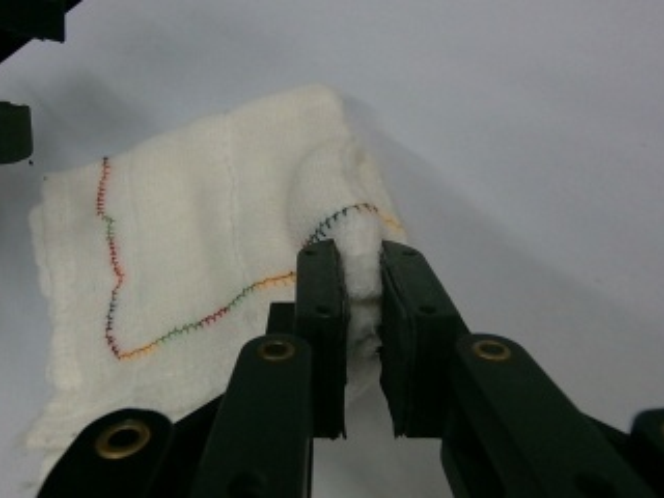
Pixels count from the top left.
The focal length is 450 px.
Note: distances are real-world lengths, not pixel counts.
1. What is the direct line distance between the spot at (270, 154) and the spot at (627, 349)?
approximately 5.3in
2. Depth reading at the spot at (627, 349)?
approximately 5.1in
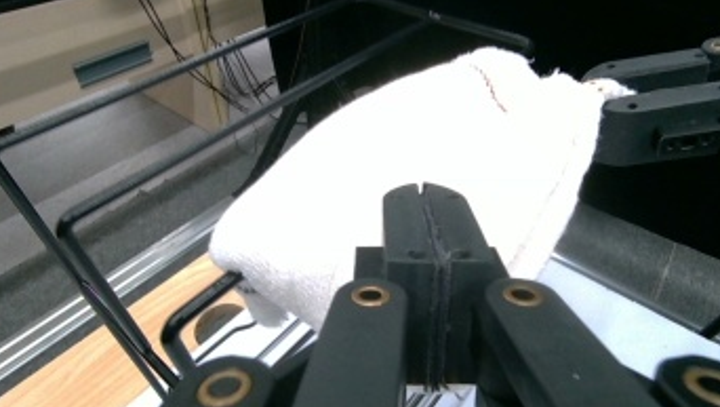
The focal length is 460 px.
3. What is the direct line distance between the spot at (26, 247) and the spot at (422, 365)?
approximately 60.4in
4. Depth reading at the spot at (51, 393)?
approximately 15.0in
